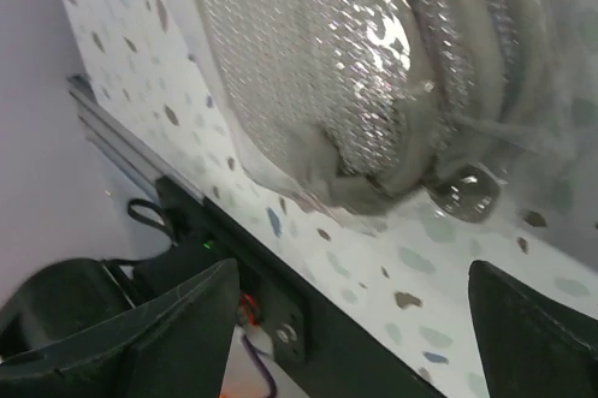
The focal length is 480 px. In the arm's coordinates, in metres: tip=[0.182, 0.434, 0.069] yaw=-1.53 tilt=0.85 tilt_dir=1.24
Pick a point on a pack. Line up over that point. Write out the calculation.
Pack: pixel (348, 52)
Where the gripper would land: (460, 206)
Error right in the picture ≈ -0.002 m
Error up in the picture ≈ 0.067 m
Picture right, in the arm's axes = (cos(yaw), sin(yaw)) = (cos(-1.53), sin(-1.53)) = (0.041, -0.999)
Picture up, in the arm's axes = (-sin(yaw), cos(yaw)) = (0.999, 0.041)
Move = error right × picture right + error up × picture up = -0.002 × (0.041, -0.999) + 0.067 × (0.999, 0.041) = (0.067, 0.005) m
Target = tip + move = (0.182, 0.434) + (0.067, 0.005) = (0.249, 0.439) m
Length of the move = √(0.067² + 0.005²) = 0.067 m
Lined up before the move (within 0.02 m)? 0.067 ≥ 0.02, so no
